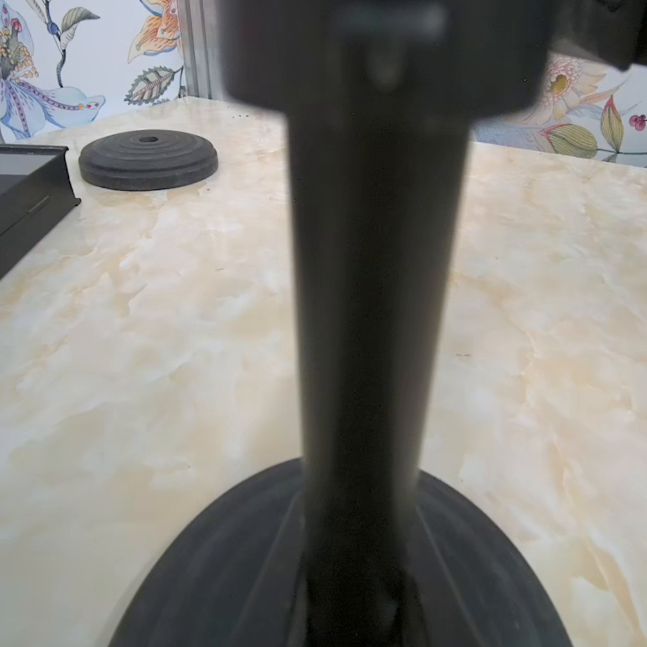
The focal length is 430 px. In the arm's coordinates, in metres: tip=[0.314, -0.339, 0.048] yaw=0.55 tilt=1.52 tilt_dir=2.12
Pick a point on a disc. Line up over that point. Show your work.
Disc: pixel (147, 159)
Spot straight below the gripper: (345, 625)
Offset right in the image ≈ -0.166 m
Offset up in the image ≈ 0.292 m
Image right, in the arm's axes = (cos(yaw), sin(yaw)) = (cos(0.55), sin(0.55)) = (0.853, 0.523)
Image up, in the arm's axes = (-sin(yaw), cos(yaw)) = (-0.523, 0.853)
Move = offset right × image right + offset up × image up = -0.166 × (0.853, 0.523) + 0.292 × (-0.523, 0.853) = (-0.294, 0.162) m
Goal = tip + move = (0.314, -0.339) + (-0.294, 0.162) = (0.020, -0.177) m
Length of the move = √((-0.294)² + 0.162²) = 0.336 m
Lined up before moving (within 0.02 m)? 0.336 ≥ 0.02, so no
